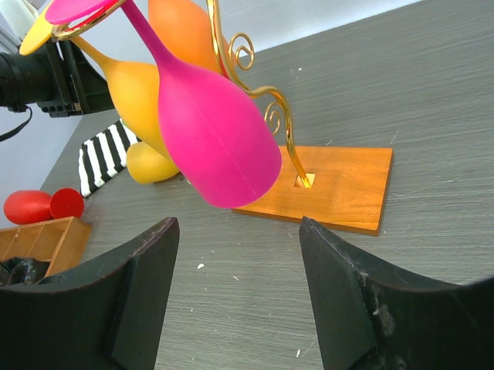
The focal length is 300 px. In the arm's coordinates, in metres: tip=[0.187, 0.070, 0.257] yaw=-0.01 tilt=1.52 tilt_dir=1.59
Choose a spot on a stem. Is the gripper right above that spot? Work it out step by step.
Stem: pixel (162, 55)
Spot straight below the gripper: (340, 326)
Error right in the image ≈ -0.028 m
Error up in the image ≈ 0.098 m
Image right, in the arm's axes = (cos(yaw), sin(yaw)) = (cos(-0.01), sin(-0.01)) = (1.000, -0.010)
Image up, in the arm's axes = (-sin(yaw), cos(yaw)) = (0.010, 1.000)
Move = error right · image right + error up · image up = -0.028 · (1.000, -0.010) + 0.098 · (0.010, 1.000) = (-0.027, 0.098) m
New position = tip + move = (0.187, 0.070) + (-0.027, 0.098) = (0.160, 0.168) m
Length of the move = √((-0.027)² + 0.098²) = 0.102 m
Lined up (within 0.02 m)? 0.102 ≥ 0.02, so no
